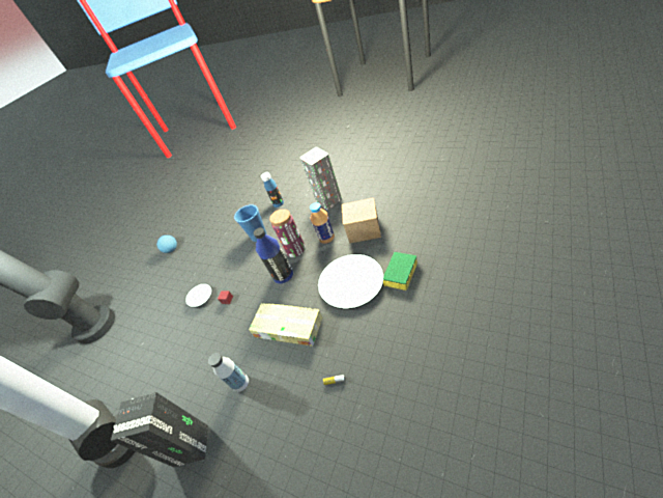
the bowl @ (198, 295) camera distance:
45 inches
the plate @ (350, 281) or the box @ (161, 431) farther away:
the plate
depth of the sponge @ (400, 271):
38 inches
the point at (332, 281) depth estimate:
41 inches
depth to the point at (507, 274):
36 inches
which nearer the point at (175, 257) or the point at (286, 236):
the point at (286, 236)
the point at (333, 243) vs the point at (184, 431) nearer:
the point at (184, 431)
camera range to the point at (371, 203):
43 inches
